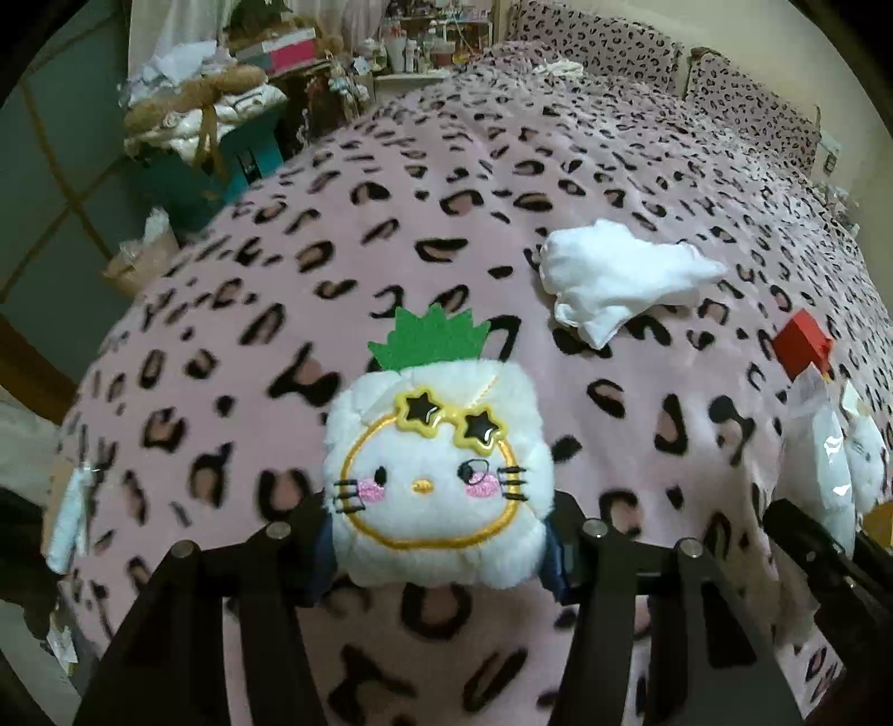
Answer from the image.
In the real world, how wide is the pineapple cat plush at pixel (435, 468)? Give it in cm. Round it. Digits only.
6
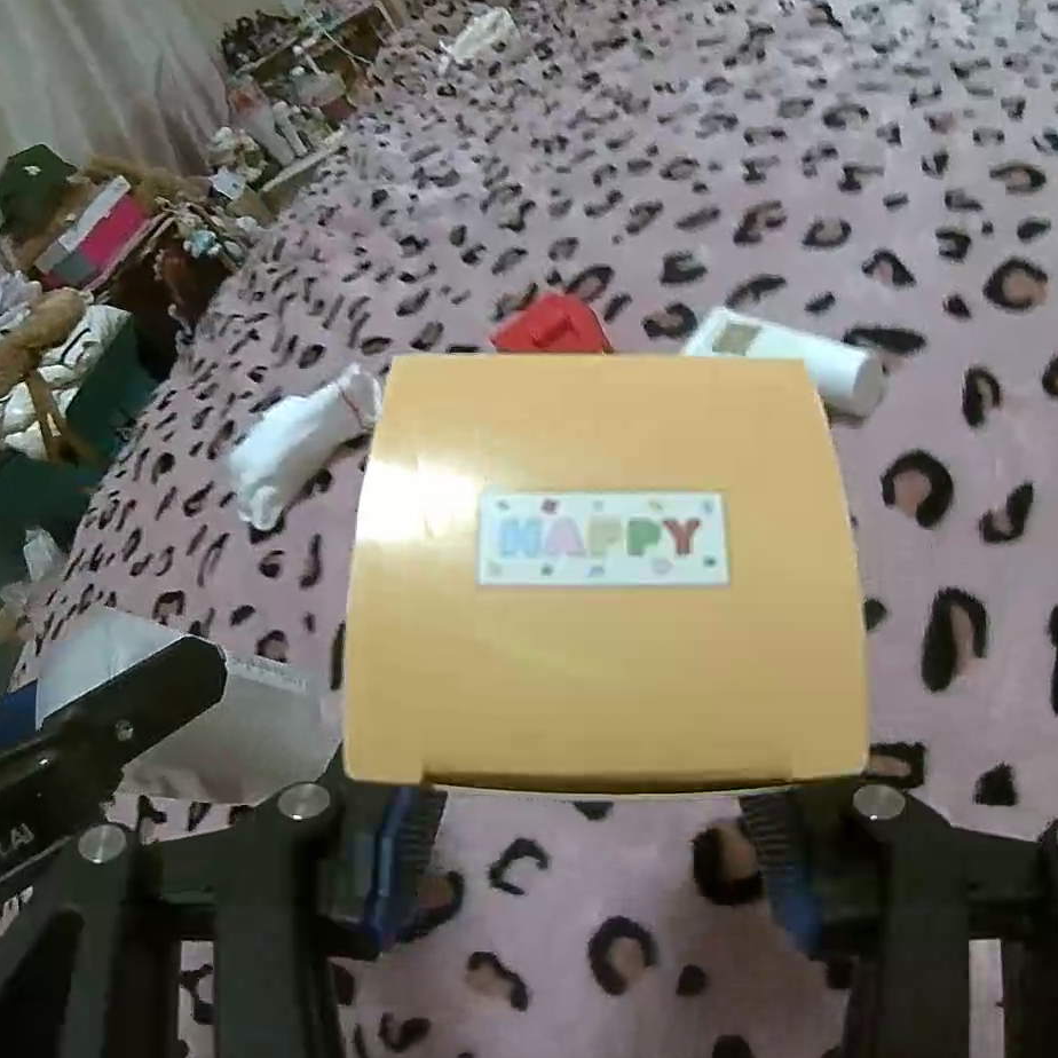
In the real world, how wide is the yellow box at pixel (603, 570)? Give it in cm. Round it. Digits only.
6
